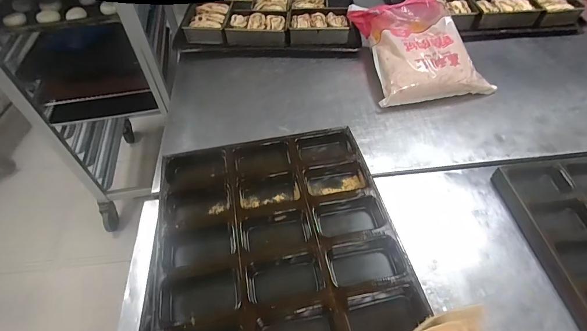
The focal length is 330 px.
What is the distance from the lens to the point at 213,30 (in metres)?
1.009

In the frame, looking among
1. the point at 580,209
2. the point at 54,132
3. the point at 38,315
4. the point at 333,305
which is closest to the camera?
the point at 333,305

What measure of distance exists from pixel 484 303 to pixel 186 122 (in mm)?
744

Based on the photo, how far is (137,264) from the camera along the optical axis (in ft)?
2.078

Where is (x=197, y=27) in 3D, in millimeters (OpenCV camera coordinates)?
(-295, -423, 1005)

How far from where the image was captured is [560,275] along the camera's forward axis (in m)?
0.574

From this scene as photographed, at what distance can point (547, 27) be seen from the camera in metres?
1.046

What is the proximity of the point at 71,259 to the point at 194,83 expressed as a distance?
3.838 ft

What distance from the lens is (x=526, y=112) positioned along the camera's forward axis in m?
0.825

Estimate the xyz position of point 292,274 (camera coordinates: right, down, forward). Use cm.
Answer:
(-0.2, 17.7, 53.5)

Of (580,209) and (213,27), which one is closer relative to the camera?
(580,209)

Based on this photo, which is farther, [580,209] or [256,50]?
[256,50]

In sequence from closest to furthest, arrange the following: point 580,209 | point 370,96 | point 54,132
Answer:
point 580,209, point 370,96, point 54,132

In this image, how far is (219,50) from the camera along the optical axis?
99.5cm

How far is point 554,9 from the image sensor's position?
1021 millimetres

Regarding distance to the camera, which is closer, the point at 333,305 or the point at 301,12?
the point at 333,305

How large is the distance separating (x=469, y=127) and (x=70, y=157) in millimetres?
1377

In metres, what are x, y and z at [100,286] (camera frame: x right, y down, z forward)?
(-0.928, 0.580, 1.580)

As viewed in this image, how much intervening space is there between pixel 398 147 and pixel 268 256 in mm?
410

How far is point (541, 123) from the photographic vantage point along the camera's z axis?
803 millimetres

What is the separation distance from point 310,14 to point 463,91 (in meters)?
0.525

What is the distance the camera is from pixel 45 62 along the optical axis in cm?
107.7

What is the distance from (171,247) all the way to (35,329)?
1374mm
